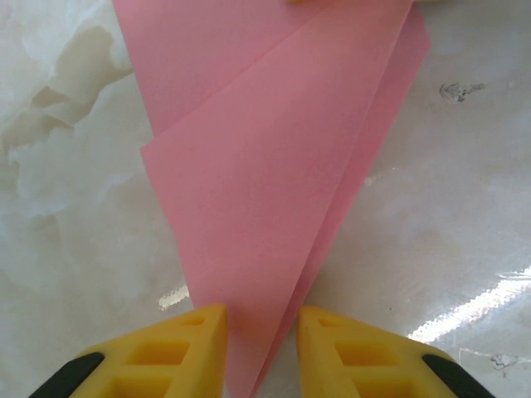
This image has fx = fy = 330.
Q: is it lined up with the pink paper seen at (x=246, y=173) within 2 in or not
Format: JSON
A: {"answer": true}
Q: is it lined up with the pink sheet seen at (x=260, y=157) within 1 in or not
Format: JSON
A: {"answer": false}
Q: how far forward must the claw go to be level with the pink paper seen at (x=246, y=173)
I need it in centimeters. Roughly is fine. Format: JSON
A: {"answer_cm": 3}
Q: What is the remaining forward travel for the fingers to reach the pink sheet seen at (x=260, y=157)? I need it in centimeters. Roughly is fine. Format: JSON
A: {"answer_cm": 3}
